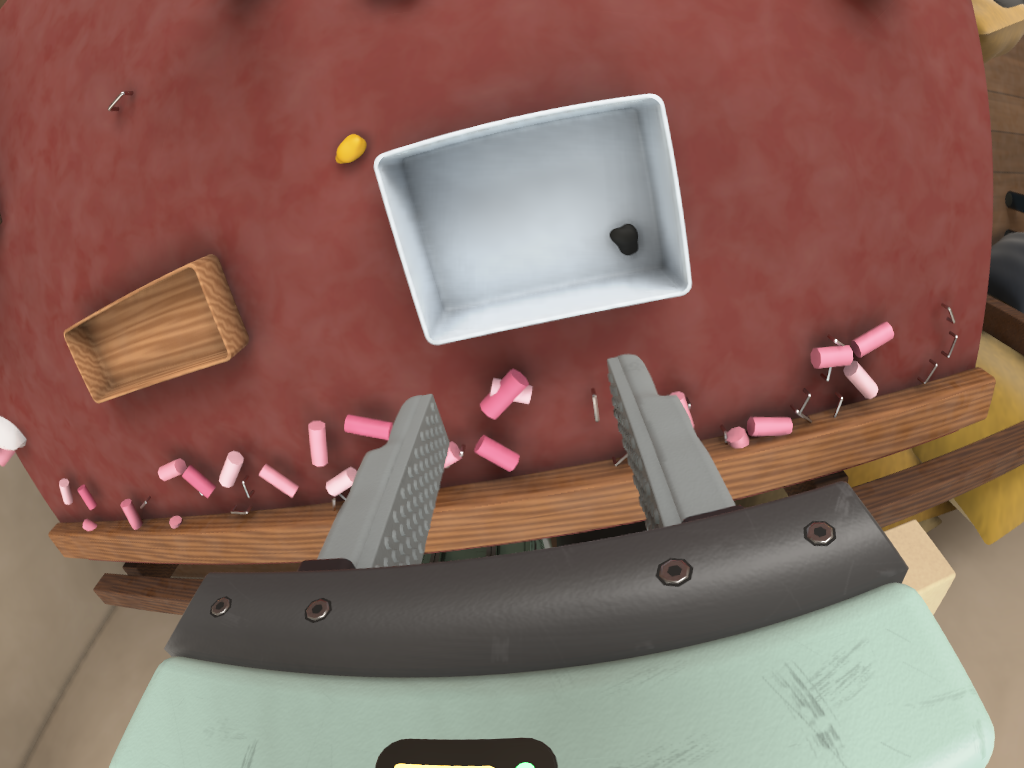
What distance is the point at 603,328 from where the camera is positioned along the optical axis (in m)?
0.46

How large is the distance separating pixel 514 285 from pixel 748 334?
0.25 metres

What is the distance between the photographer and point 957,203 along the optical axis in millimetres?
366

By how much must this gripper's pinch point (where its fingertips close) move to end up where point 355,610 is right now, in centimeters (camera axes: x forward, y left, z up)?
(-9.2, 2.6, -2.6)

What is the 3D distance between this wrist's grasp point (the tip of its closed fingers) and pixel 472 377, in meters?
0.34

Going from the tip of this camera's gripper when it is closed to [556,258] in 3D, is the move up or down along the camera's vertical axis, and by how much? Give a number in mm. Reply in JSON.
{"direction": "up", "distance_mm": 121}

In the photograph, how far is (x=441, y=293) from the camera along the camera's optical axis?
17.52 inches

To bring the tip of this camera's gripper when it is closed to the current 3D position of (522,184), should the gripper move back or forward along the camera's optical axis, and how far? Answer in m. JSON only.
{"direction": "forward", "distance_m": 0.245}

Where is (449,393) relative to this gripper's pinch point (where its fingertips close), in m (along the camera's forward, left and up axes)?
(0.347, 0.069, -0.004)

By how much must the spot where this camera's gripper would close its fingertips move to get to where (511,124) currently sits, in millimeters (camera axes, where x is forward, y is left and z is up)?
(169, 4, 199)

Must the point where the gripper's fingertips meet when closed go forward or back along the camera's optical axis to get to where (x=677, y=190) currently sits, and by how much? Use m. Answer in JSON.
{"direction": "forward", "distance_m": 0.172}

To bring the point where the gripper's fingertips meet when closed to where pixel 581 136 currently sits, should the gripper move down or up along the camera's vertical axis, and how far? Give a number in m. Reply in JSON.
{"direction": "up", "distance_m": 0.221}

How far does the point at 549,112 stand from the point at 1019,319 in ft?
4.47

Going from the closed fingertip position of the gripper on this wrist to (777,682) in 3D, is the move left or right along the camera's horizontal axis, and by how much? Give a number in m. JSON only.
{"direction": "right", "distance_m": 0.023}

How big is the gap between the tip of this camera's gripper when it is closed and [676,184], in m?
0.26

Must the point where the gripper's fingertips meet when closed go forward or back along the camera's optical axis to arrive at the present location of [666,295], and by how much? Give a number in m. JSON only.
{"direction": "forward", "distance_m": 0.210}

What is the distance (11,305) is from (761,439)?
3.561ft

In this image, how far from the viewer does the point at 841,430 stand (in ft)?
1.50

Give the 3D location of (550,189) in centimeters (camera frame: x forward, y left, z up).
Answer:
(39.9, -3.4, 17.1)

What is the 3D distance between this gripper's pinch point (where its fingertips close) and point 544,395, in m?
0.35
